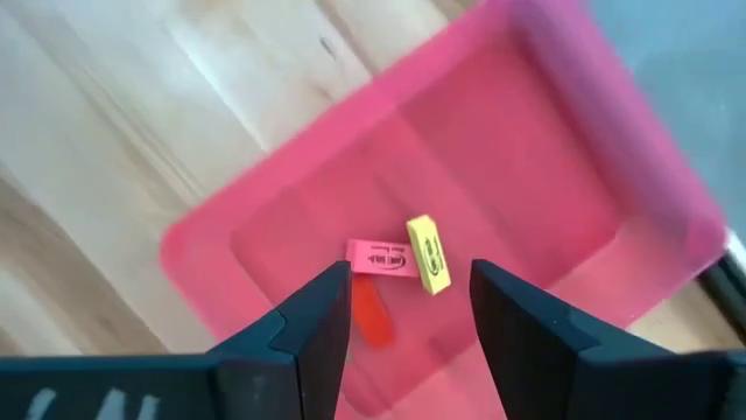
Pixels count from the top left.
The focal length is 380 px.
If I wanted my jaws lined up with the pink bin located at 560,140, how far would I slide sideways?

0.114 m right

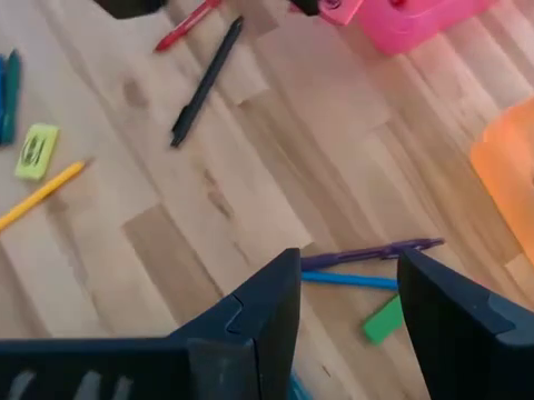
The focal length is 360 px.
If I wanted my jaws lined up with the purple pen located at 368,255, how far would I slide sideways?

0.031 m right

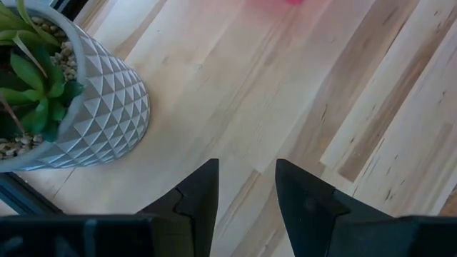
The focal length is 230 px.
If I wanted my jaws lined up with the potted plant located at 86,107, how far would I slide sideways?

0.116 m left

